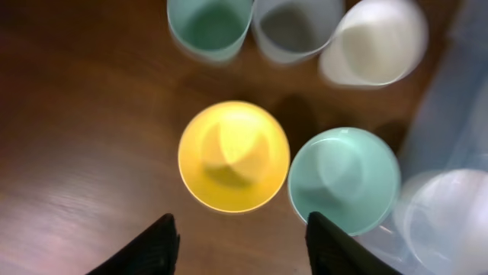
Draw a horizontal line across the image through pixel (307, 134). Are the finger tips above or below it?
below
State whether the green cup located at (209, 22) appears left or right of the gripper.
left
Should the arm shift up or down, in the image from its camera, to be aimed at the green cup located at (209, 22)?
up
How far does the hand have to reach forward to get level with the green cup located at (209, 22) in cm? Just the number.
24
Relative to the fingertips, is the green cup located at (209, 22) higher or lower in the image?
higher
